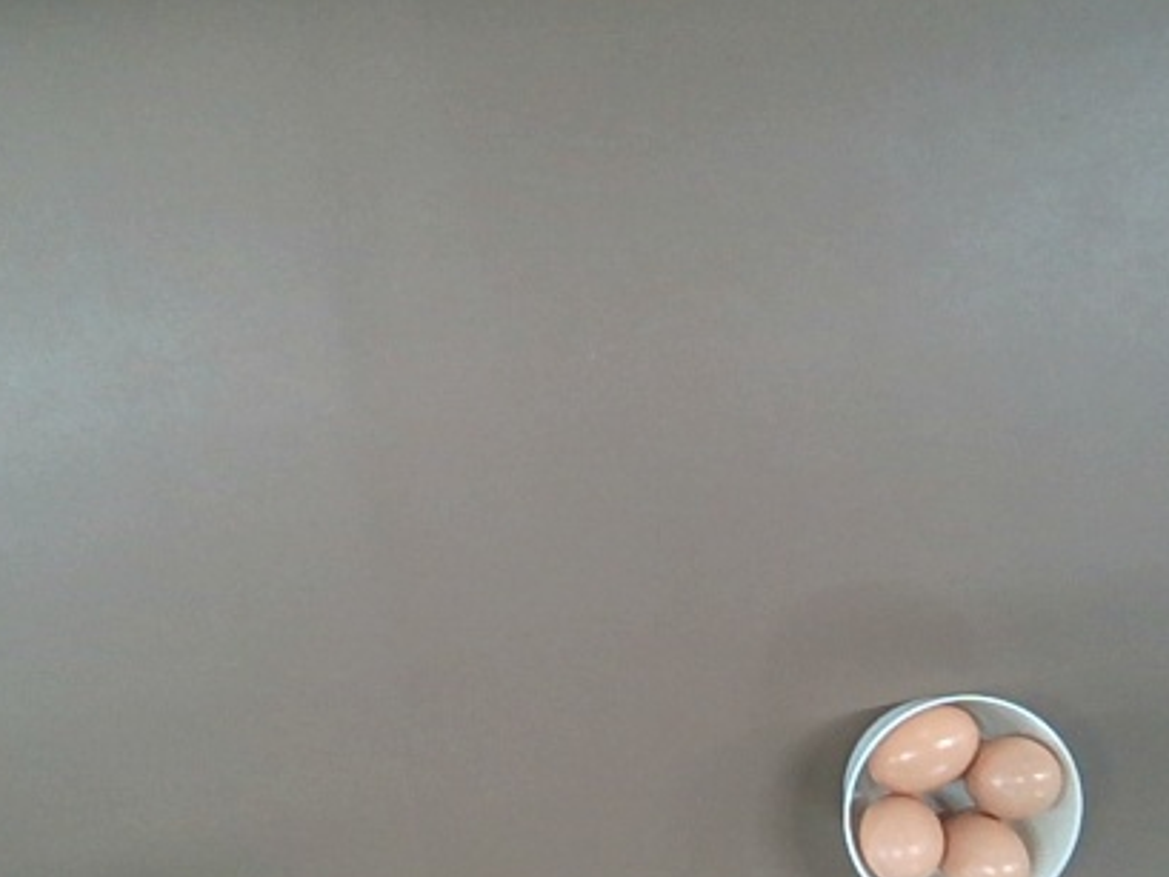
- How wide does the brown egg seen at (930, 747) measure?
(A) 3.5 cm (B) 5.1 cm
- (A) 3.5 cm
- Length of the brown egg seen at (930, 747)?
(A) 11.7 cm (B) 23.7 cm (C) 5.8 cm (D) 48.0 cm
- (C) 5.8 cm
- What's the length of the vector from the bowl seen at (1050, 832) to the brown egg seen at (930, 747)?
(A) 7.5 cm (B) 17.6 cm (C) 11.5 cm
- (A) 7.5 cm
